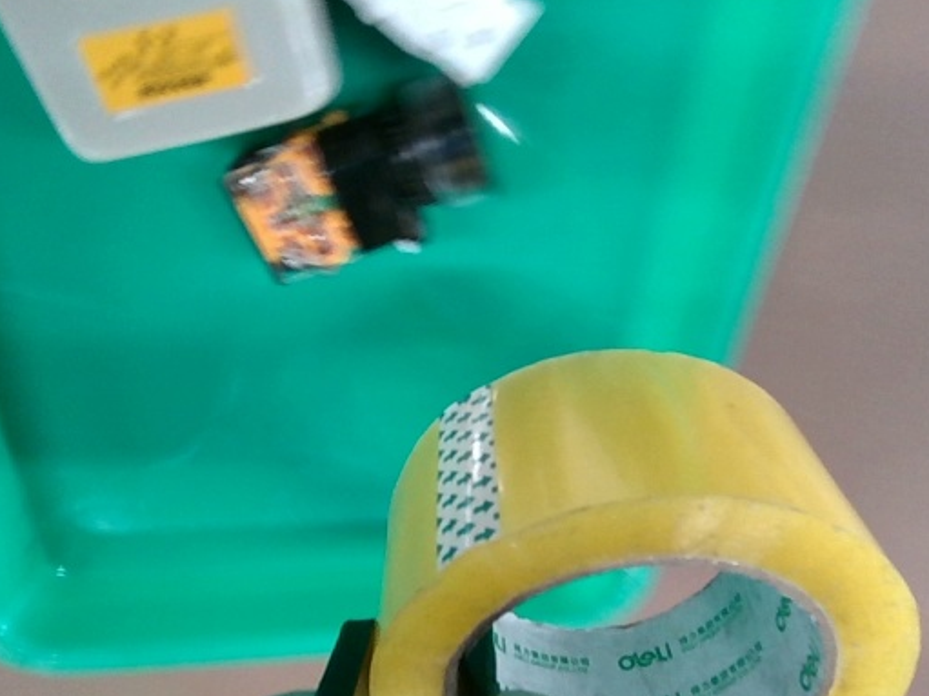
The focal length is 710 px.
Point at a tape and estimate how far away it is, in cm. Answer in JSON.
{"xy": [604, 460], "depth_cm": 11.8}
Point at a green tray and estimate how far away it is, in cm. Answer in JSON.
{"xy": [142, 442], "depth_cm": 24.9}
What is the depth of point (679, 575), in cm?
33.8
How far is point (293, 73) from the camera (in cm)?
14.8
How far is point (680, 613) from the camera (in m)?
0.187
